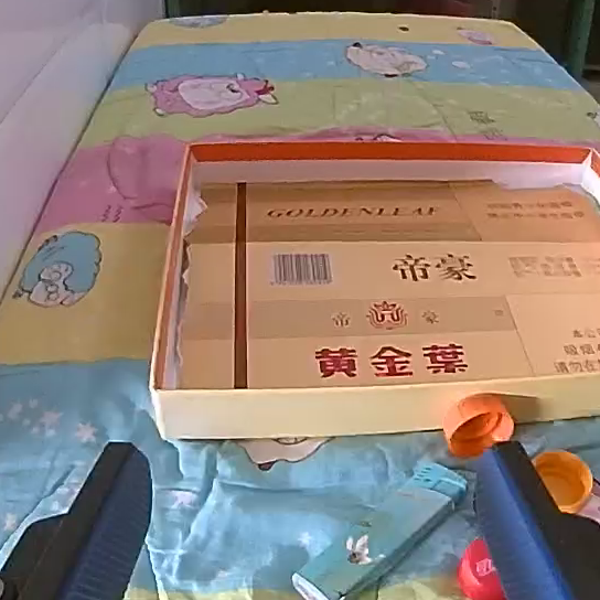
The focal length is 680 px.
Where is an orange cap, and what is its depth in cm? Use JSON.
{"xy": [480, 421], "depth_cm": 29.7}
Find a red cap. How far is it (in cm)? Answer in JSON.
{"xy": [474, 580], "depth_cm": 23.3}
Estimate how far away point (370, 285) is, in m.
0.376
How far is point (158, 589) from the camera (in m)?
0.236
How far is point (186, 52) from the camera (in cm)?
70.4
